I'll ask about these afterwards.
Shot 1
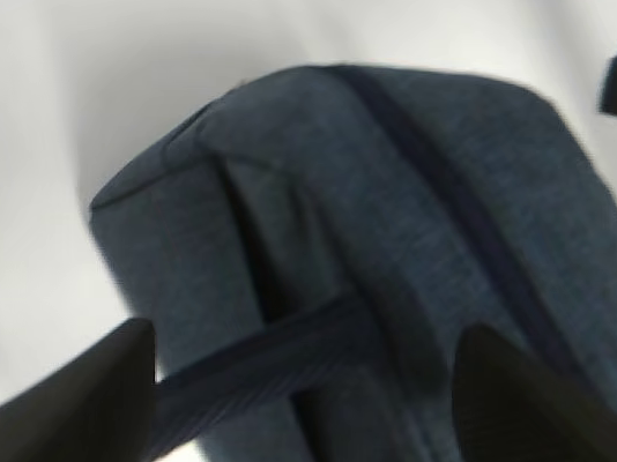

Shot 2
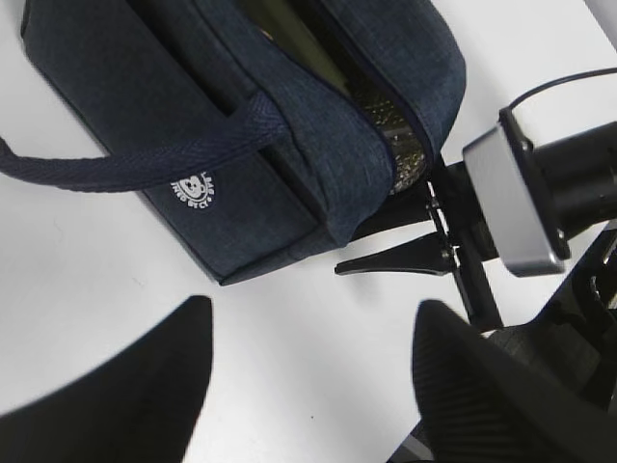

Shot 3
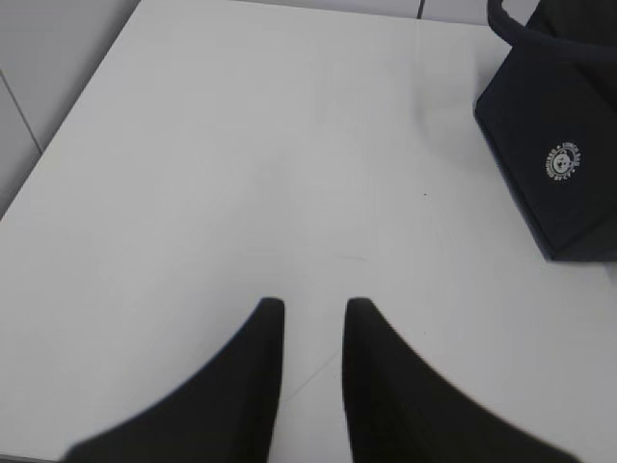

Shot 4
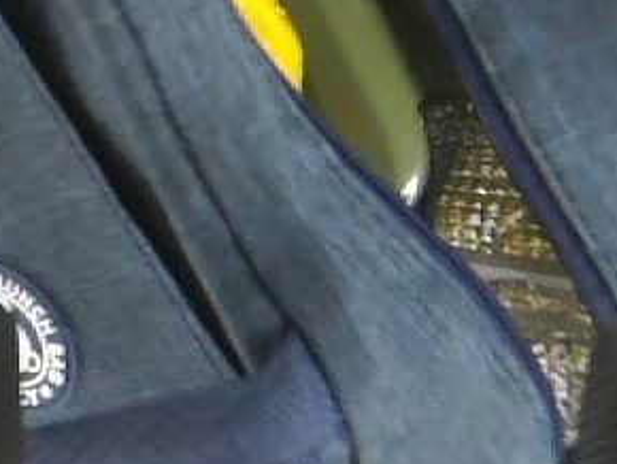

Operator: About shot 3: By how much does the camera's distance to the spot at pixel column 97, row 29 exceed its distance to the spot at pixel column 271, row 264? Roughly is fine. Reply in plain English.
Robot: Estimated 181 mm.
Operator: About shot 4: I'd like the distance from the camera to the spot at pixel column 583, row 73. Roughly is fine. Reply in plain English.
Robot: That's 214 mm.
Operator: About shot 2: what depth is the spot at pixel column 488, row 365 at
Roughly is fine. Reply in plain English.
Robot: The depth is 86 mm.
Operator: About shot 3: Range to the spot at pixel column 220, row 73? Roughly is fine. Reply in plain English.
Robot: The camera is 585 mm from the spot at pixel column 220, row 73.
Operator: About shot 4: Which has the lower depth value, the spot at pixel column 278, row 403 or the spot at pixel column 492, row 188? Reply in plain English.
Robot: The spot at pixel column 278, row 403 sits closer.
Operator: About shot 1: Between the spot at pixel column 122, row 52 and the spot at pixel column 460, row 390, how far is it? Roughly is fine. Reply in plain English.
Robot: It comes to 256 mm.
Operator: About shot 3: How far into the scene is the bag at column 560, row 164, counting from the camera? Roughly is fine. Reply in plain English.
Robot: I'd estimate 410 mm.
